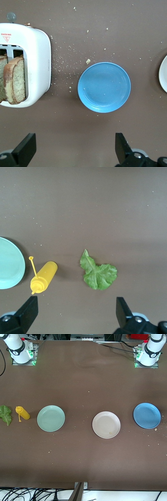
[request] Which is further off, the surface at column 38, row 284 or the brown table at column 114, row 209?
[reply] The brown table at column 114, row 209.
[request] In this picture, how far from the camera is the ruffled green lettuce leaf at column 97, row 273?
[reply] 49.9 cm.
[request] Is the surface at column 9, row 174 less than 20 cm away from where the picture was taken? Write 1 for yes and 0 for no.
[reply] 0
